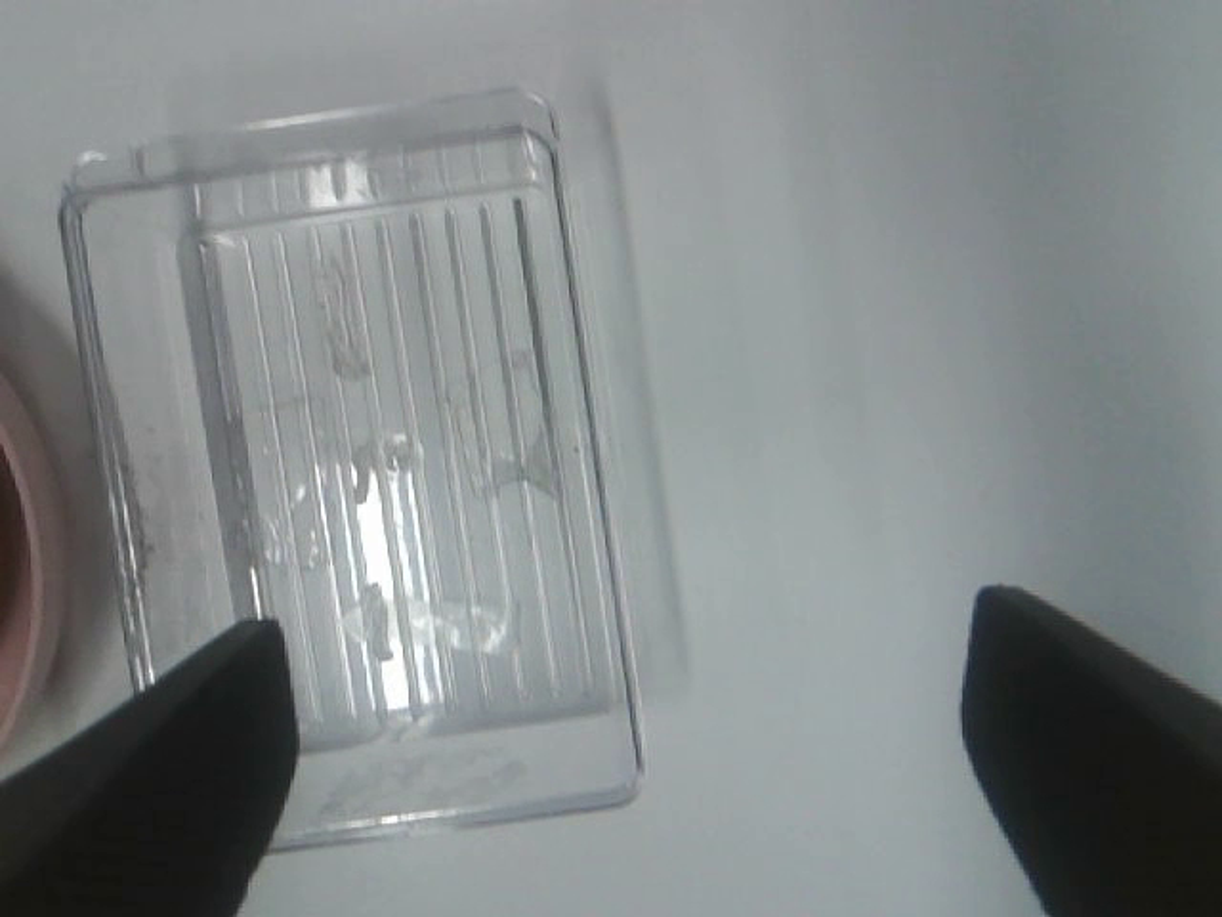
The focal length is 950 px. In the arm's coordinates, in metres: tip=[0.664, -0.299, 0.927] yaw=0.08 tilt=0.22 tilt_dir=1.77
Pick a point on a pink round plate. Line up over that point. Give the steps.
Pink round plate: pixel (31, 526)
Going straight down, the gripper lands at: (612, 438)
Gap right in the image ≈ -0.167 m
Gap up in the image ≈ -0.023 m
Image right, in the arm's axes = (cos(yaw), sin(yaw)) = (cos(0.08), sin(0.08)) = (0.997, 0.080)
Image up, in the arm's axes = (-sin(yaw), cos(yaw)) = (-0.080, 0.997)
Move = gap right × image right + gap up × image up = -0.167 × (0.997, 0.080) + (-0.023) × (-0.080, 0.997) = (-0.165, -0.036) m
New position = tip + move = (0.664, -0.299) + (-0.165, -0.036) = (0.499, -0.335) m
Length of the move = √((-0.165)² + (-0.036)²) = 0.169 m
Already lined up (within 0.02 m)? 0.169 ≥ 0.02, so no
